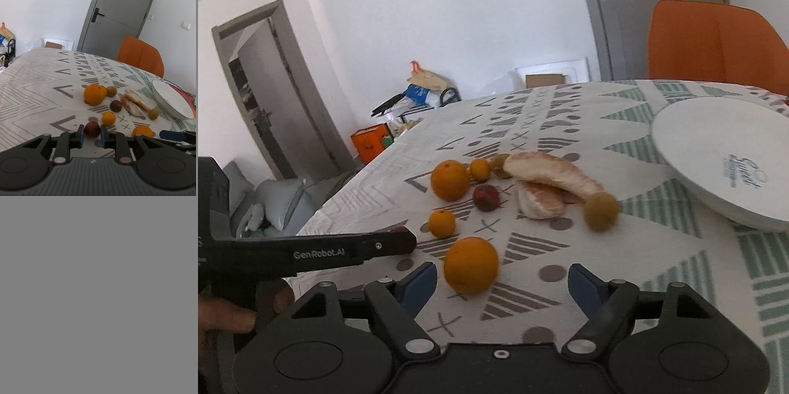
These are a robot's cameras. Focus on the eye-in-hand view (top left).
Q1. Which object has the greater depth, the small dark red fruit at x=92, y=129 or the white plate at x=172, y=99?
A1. The white plate

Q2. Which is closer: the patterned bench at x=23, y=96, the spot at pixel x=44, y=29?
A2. The patterned bench at x=23, y=96

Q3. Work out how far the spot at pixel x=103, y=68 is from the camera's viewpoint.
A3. 15.0 in

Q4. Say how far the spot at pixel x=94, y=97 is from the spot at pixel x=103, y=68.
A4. 7.9 in

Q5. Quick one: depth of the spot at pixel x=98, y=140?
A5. 6.4 in

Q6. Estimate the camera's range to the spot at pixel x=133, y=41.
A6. 28.6 in

